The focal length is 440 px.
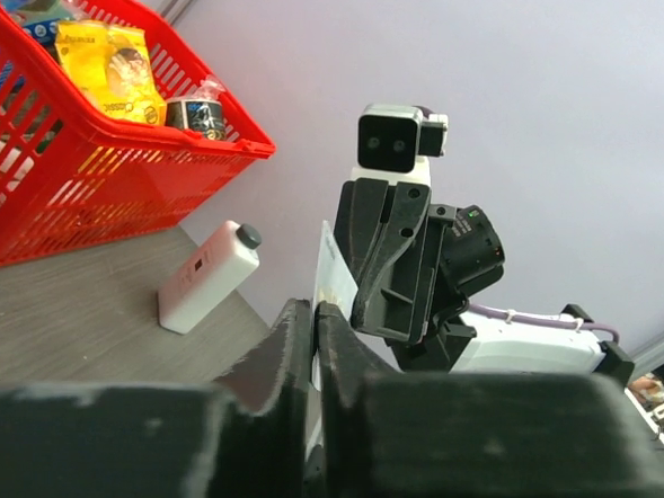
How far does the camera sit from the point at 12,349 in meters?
0.41

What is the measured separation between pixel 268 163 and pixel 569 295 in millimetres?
572

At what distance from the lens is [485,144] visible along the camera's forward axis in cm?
73.3

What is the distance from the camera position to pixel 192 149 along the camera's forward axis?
49.2 centimetres

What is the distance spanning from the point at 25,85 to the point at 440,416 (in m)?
0.44

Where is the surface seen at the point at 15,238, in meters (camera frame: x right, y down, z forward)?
(-0.309, -0.011, 0.421)

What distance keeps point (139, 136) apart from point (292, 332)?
0.34m

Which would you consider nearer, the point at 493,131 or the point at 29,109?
the point at 29,109

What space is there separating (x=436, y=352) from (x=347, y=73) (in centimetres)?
54.0

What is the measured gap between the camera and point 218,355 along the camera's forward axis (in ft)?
2.15

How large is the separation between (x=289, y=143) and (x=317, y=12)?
0.725ft

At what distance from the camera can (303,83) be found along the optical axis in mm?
772

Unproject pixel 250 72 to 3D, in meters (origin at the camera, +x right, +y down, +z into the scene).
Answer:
(-0.145, -0.313, 0.786)

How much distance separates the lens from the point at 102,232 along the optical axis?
574 mm

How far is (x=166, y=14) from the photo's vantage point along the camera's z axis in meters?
0.78

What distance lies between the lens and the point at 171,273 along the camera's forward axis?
707mm

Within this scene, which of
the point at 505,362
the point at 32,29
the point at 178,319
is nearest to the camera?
the point at 505,362

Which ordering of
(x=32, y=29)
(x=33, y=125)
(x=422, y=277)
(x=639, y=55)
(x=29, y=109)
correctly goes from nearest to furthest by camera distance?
(x=422, y=277) → (x=29, y=109) → (x=33, y=125) → (x=32, y=29) → (x=639, y=55)

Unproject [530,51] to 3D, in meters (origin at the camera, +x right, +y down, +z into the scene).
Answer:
(0.309, -0.309, 0.697)

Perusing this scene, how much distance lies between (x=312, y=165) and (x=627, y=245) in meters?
0.54

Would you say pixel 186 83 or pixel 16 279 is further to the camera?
pixel 186 83

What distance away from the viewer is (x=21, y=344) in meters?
0.42

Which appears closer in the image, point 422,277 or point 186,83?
point 422,277
